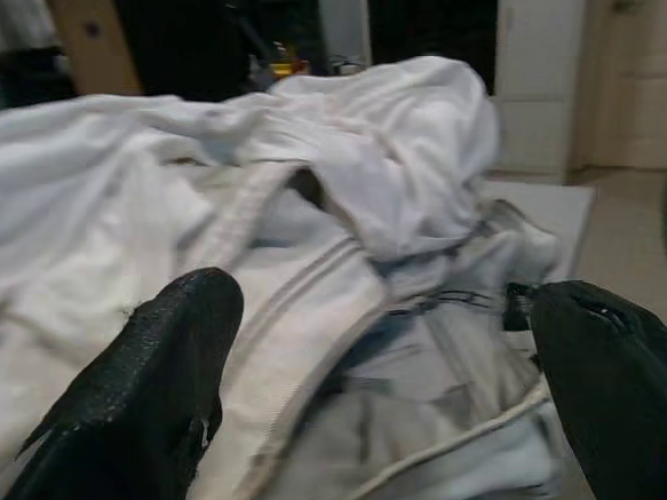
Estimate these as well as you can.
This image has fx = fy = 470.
Does the gap between the lens and the point at (594, 428) exceed 10 cm? (Y/N) N
The point at (214, 256) and the point at (438, 204): which of them is farther from the lens? the point at (438, 204)
What's the camera's distance to the point at (439, 253)? ~31.0 cm
Estimate depth: the point at (164, 251). ~21.5 cm
How far away does the point at (336, 343) sit from the point where this was shot? ~19.4 cm
